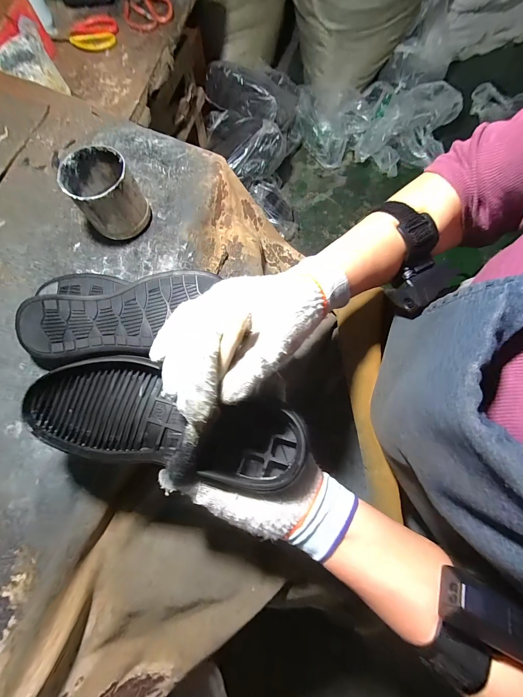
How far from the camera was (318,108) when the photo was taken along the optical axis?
1095 millimetres

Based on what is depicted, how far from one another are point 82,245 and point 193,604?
518 millimetres

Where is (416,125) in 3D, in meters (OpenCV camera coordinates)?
(0.587, -0.847, 1.073)

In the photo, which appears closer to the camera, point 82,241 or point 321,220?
point 82,241

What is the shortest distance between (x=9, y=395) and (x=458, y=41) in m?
1.933

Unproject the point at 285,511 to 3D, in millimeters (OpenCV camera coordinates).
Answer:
(21, 140, 243)

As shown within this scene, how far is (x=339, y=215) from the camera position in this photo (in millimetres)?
1037

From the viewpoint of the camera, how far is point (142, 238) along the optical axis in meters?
0.443

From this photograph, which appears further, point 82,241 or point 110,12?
point 110,12

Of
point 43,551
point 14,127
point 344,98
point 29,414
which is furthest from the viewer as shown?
point 344,98

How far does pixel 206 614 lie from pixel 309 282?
15.86 inches

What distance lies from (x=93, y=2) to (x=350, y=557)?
1.195 m

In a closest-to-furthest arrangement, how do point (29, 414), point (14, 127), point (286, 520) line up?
point (286, 520) → point (29, 414) → point (14, 127)

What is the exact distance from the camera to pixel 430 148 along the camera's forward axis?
110.6 cm

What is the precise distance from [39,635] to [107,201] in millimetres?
524

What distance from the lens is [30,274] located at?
1.428 feet

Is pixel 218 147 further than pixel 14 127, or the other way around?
pixel 218 147

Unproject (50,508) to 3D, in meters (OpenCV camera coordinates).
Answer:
(-0.255, 0.194, 0.343)

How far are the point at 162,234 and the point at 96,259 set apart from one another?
109 millimetres

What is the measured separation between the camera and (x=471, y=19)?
110.4 centimetres

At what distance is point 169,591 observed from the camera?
326mm

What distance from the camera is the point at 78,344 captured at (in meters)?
0.369

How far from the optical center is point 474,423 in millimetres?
152
